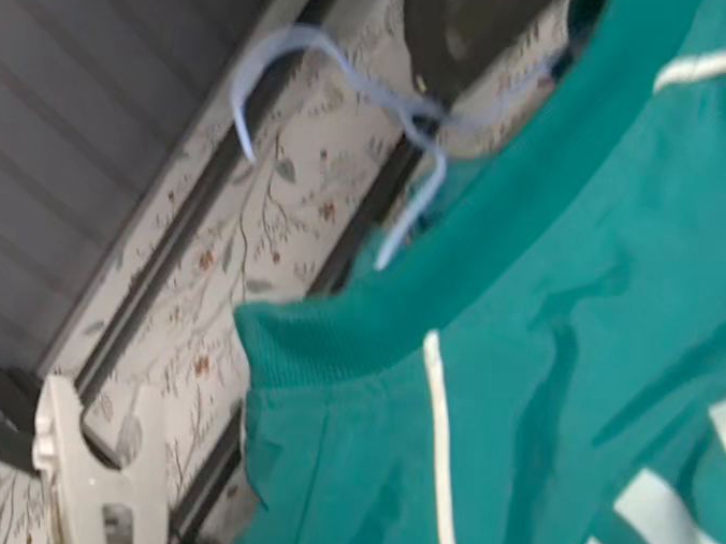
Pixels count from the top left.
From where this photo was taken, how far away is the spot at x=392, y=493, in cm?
The spot at x=392, y=493 sits about 24.3 centimeters away.

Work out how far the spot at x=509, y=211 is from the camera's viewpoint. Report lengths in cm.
Roughly 25.5 centimeters from the viewpoint.

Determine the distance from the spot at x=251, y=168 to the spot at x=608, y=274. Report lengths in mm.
Close to 390 millimeters.

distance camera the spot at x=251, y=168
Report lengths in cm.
The camera is 59.9 centimeters from the spot at x=251, y=168.

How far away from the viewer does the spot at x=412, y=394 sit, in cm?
About 24.7 centimeters.

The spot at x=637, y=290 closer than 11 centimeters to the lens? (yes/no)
No

